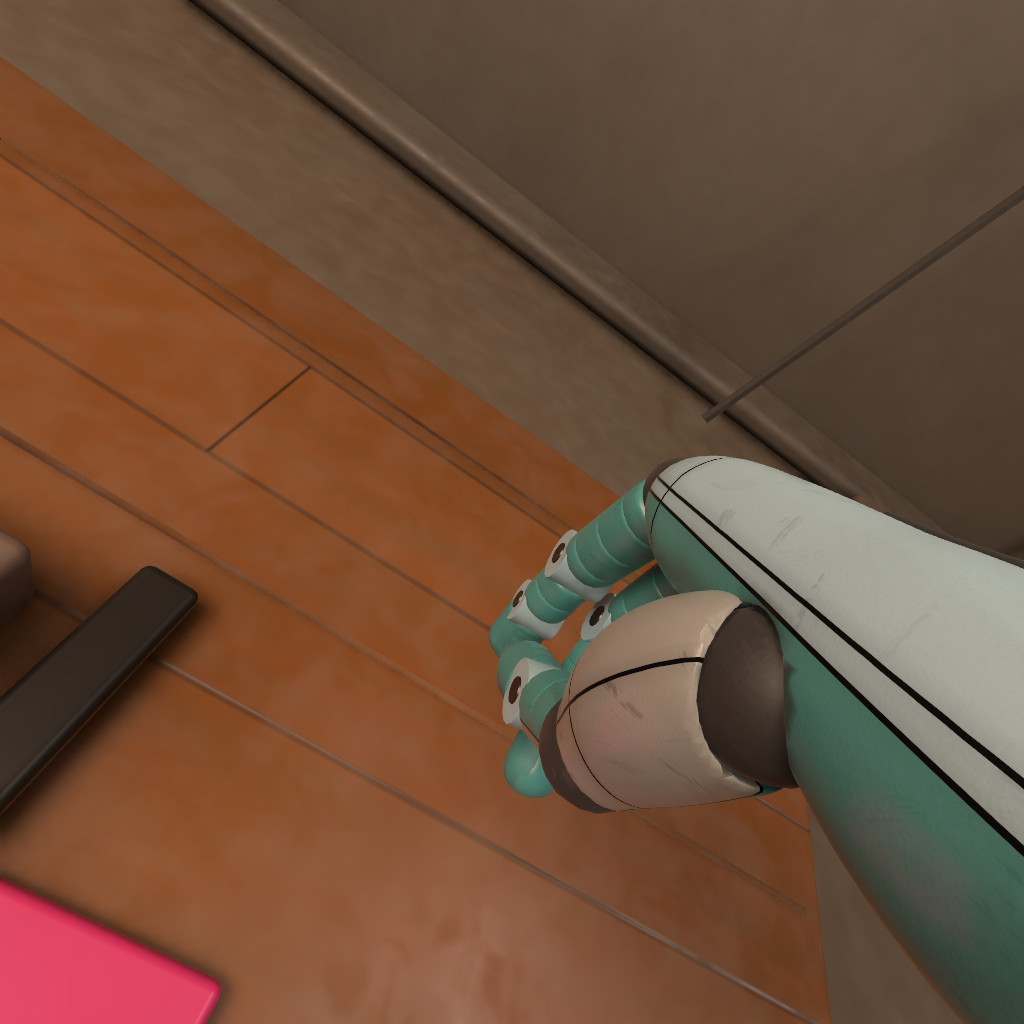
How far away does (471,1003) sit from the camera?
30.3cm

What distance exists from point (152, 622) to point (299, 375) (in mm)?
261

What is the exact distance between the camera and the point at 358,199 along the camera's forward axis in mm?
838

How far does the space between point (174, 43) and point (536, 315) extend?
64.3 cm

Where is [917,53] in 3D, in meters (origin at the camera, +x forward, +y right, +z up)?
(0.857, 0.613, 0.693)

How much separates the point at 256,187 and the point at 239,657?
2.127 feet

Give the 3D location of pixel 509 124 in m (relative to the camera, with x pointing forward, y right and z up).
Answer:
(1.060, -0.005, 0.725)

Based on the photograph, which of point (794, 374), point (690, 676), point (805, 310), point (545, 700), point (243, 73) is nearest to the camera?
point (690, 676)

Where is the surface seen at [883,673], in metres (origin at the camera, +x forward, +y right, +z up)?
(0.063, 0.041, -0.018)

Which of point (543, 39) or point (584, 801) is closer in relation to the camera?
point (584, 801)

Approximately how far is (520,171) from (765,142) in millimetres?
440

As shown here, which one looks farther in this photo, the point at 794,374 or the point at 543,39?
the point at 794,374

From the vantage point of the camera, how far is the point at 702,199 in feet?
3.446

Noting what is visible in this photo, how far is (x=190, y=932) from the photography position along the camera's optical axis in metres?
0.262

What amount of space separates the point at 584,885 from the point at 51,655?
0.338 metres

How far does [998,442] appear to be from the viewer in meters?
1.176

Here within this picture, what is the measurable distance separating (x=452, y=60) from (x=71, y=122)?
2.407ft

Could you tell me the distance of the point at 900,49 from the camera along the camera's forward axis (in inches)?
33.83

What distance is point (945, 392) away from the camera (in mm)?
1143

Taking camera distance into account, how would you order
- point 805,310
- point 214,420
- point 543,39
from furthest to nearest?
point 805,310 > point 543,39 > point 214,420

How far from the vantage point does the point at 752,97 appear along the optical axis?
941 mm

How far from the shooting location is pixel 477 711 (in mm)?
402

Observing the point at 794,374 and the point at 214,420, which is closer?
the point at 214,420
